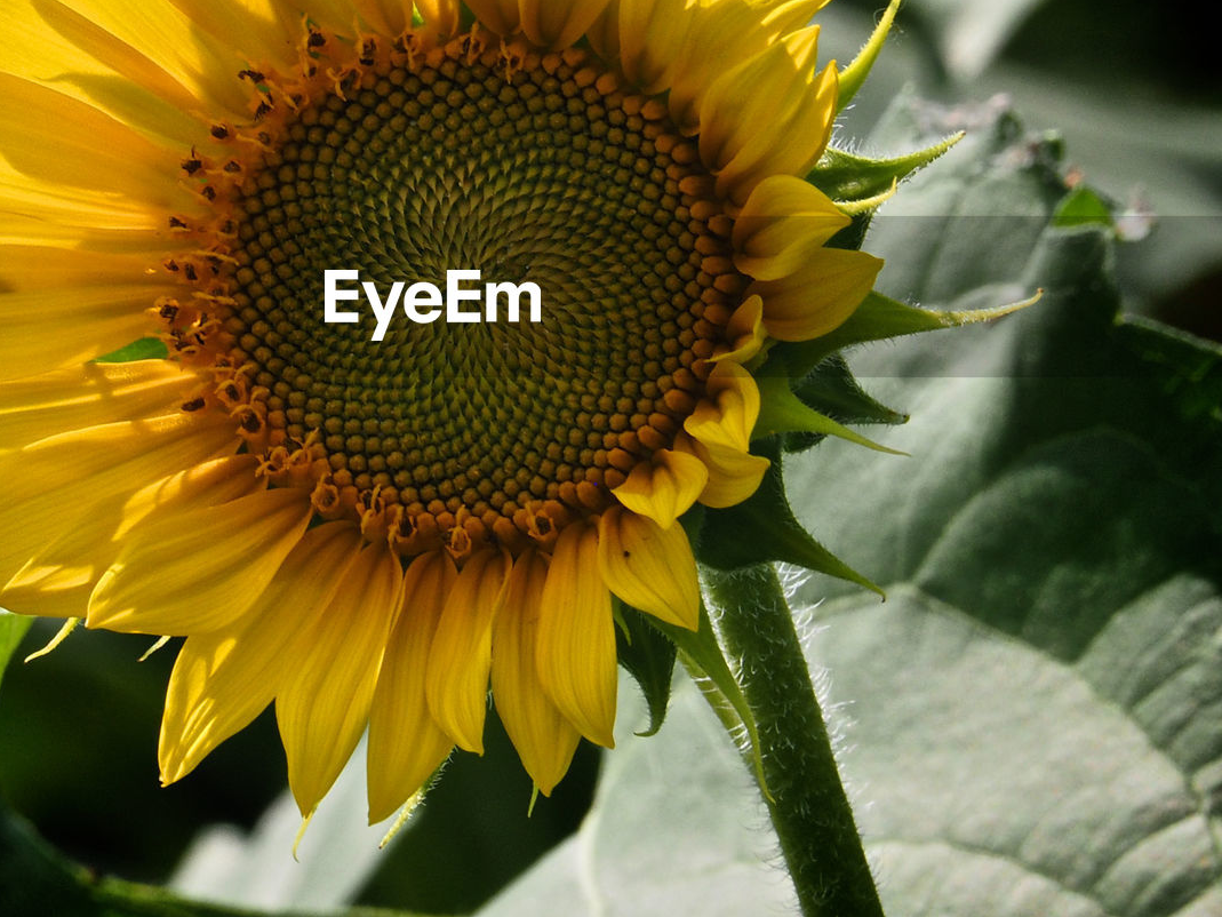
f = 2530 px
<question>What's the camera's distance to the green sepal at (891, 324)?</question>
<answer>roughly 0.317 m</answer>
